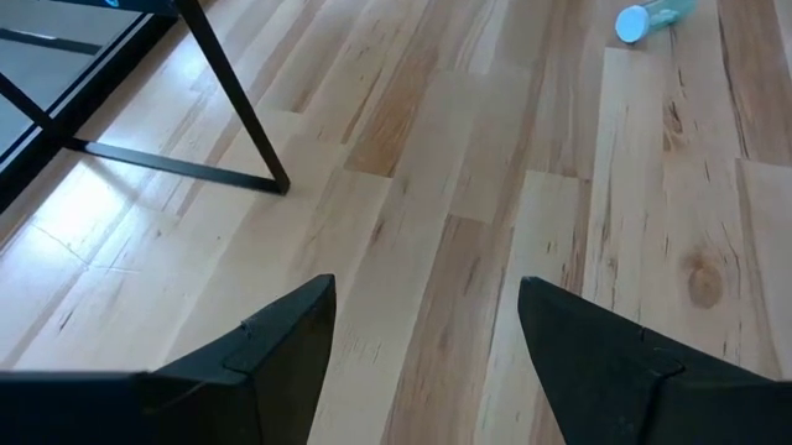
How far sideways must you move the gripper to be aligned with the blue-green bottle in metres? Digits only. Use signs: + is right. 0.182
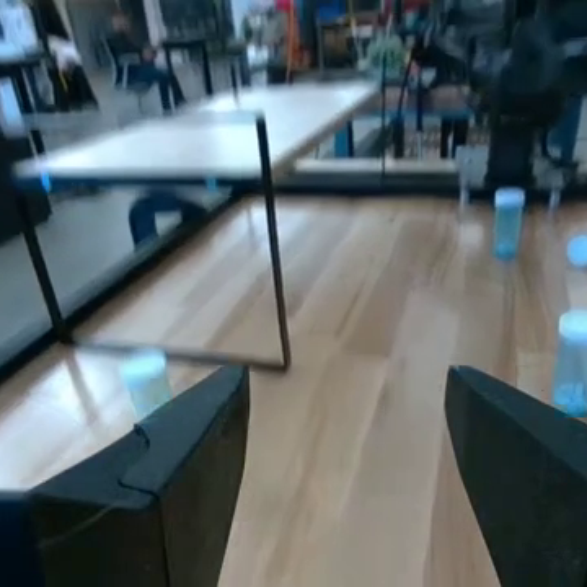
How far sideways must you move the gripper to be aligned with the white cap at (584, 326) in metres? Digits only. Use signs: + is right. 0.141
